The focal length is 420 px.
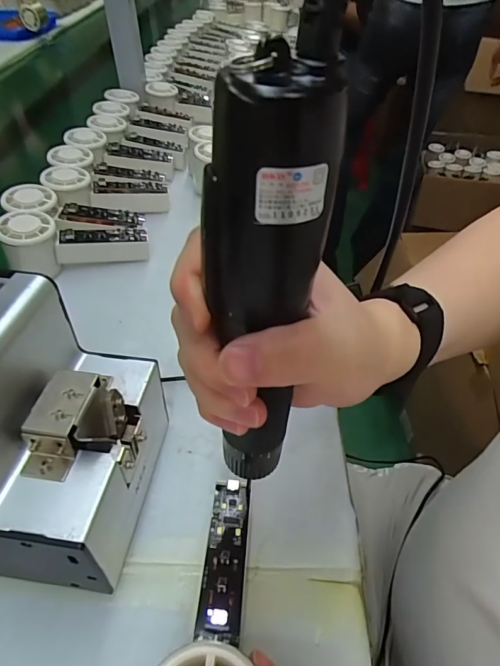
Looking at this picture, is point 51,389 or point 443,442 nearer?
point 51,389

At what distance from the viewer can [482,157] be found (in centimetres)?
158.6

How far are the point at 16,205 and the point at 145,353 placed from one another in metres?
0.231

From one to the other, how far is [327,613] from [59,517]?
0.167 m

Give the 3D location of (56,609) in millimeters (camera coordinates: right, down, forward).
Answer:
(-113, 161, 245)

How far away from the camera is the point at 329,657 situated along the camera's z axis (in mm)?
239

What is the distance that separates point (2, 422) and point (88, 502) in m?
0.069

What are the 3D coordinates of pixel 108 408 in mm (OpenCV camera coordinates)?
(-84, 45, 250)

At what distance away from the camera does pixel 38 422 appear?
22.4 centimetres

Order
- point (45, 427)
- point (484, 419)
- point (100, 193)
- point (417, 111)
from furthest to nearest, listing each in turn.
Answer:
point (484, 419)
point (100, 193)
point (45, 427)
point (417, 111)

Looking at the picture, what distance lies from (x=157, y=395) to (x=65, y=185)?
0.326m

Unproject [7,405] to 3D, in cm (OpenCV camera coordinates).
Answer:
(-13.8, 4.1, 23.9)

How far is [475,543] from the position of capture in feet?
0.815

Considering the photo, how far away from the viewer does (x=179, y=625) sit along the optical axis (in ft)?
0.799

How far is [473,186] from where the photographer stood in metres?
1.398

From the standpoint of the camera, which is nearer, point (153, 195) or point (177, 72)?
point (153, 195)

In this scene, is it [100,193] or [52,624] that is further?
[100,193]

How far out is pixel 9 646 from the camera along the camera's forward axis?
0.762ft

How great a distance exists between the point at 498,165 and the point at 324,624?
1.706 meters

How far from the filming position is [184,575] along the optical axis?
0.263 m

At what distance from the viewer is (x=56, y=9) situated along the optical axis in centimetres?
149.9

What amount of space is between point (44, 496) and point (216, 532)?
0.100m

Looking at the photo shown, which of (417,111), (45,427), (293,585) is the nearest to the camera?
(417,111)
